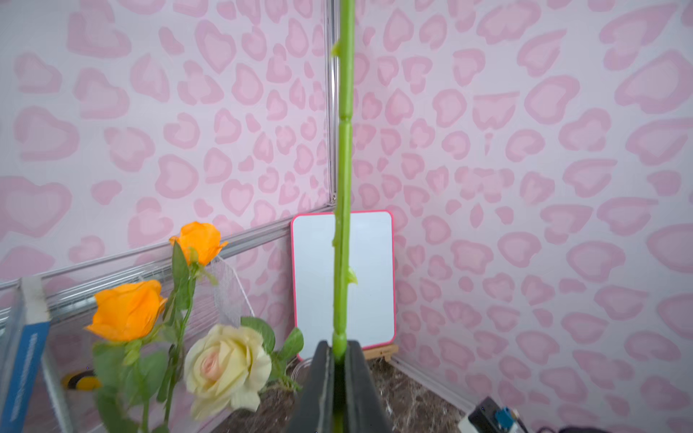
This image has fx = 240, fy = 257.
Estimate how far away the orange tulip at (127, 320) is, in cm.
24.0
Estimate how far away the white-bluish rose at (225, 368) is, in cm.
24.8
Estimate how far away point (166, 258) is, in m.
0.431
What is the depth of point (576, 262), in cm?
44.9
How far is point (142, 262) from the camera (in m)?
0.416
